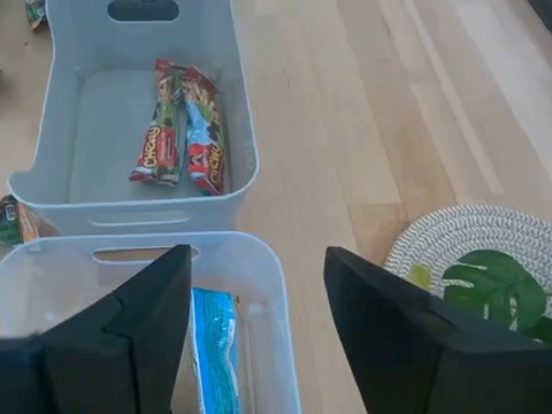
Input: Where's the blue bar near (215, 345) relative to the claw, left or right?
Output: left
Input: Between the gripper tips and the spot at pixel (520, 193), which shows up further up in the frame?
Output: the spot at pixel (520, 193)
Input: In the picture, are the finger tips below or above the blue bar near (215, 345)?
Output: above
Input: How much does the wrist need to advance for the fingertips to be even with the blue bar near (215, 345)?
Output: 0.081 m
